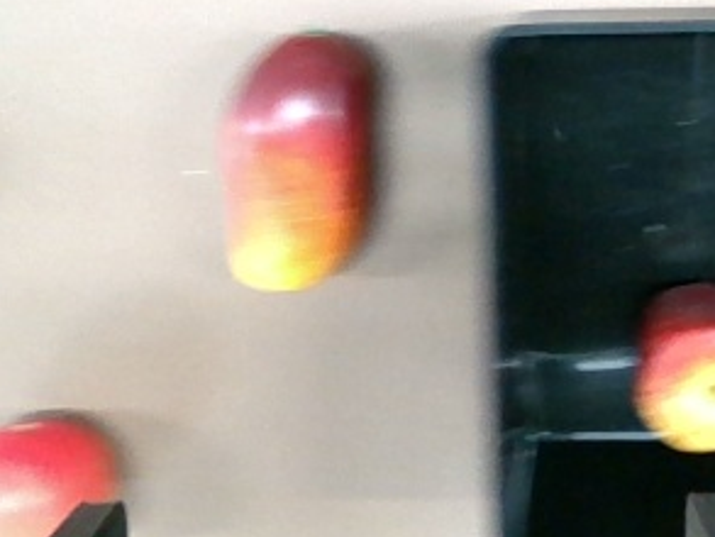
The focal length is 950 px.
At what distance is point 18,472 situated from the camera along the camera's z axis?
48.8 cm

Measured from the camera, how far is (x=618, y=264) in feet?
1.473

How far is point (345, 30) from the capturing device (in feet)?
1.399

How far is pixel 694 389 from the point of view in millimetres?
398

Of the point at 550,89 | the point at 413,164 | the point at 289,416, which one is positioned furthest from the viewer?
the point at 289,416

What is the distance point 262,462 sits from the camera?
52.9 cm

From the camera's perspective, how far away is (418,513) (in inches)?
20.76

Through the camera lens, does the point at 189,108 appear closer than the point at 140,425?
Yes

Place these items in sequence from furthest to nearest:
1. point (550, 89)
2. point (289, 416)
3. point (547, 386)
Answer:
point (289, 416) > point (547, 386) > point (550, 89)

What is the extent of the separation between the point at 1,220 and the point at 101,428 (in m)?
0.123

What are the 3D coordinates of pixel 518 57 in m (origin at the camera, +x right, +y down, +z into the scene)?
(0.073, -0.095, 0.417)

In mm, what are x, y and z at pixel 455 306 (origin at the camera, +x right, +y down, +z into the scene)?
(49, 18, 474)

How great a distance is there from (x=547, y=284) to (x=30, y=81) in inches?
10.47

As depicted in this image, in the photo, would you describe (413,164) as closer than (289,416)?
Yes

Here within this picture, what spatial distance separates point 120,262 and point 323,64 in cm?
16.7

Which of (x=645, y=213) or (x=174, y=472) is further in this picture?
(x=174, y=472)

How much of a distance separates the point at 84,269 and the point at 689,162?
0.304 m

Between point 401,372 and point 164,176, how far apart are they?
0.153 metres

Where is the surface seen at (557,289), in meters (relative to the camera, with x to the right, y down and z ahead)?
(0.098, 0.010, 0.458)

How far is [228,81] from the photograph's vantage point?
44.6cm

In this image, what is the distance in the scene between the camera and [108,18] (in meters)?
0.444

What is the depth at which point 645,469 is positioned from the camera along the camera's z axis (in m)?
0.468

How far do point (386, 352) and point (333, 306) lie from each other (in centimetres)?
3.7
